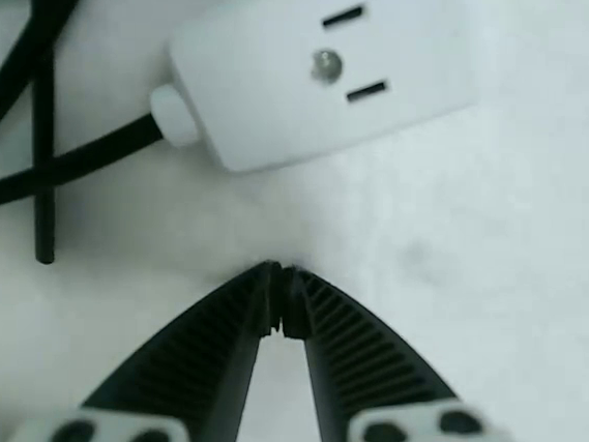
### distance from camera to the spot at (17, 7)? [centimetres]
About 9.7 centimetres.

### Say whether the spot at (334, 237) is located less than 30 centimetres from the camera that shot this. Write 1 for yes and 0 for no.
1

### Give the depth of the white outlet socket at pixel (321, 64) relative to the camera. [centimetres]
Close to 7.9 centimetres.

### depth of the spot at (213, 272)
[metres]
I'd estimate 0.124 metres.

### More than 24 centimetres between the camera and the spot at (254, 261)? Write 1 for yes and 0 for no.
0

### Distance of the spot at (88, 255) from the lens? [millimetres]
That's 123 millimetres.

